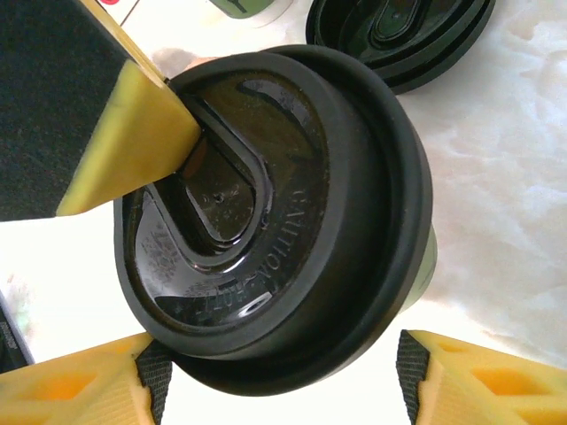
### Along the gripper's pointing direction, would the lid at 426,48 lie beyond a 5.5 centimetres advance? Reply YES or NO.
YES

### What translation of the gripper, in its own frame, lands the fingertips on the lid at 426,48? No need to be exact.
0.06 metres to the right; 0.07 metres up; 0.09 metres forward

